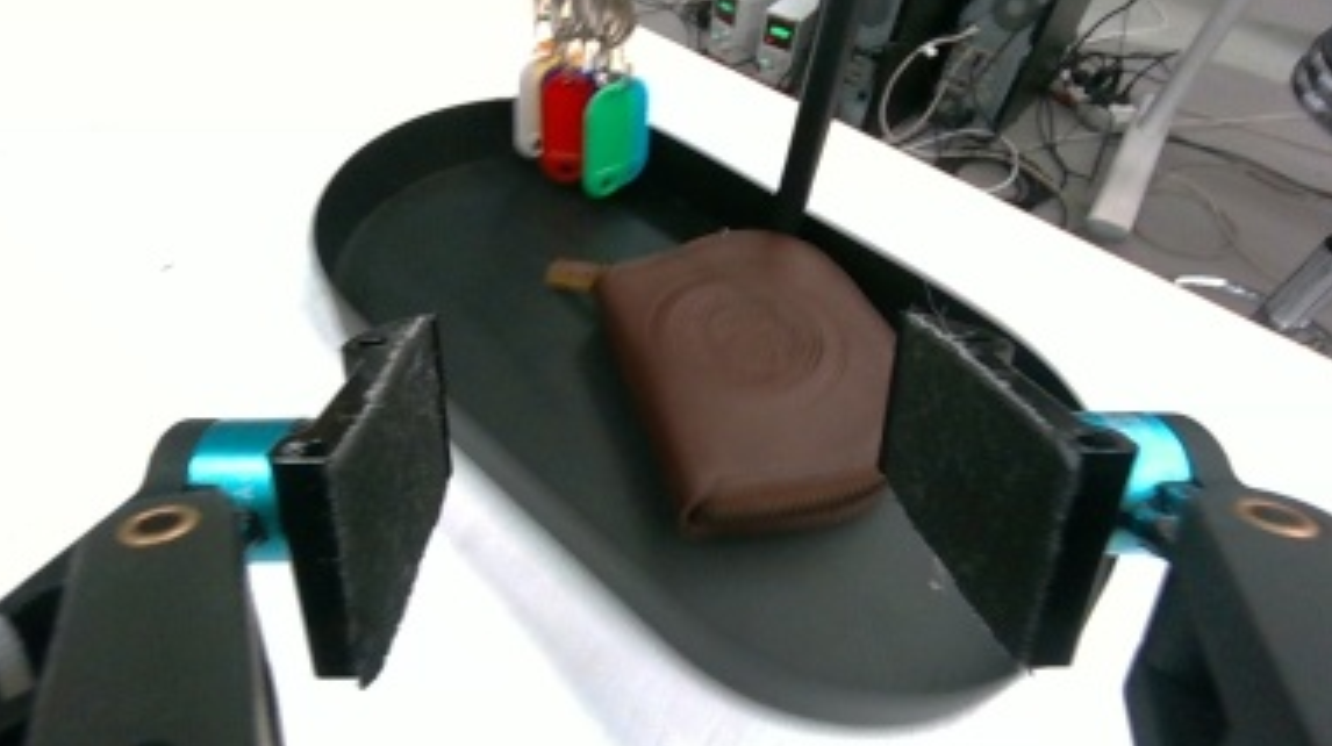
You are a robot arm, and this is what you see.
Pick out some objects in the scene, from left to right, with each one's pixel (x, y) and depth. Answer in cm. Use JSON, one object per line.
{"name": "red key tag", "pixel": [566, 92], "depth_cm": 29.5}
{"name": "green key tag", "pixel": [615, 123], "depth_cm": 29.3}
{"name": "brown leather wallet", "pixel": [758, 371], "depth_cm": 23.5}
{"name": "black oval tray", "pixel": [859, 622], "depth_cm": 21.4}

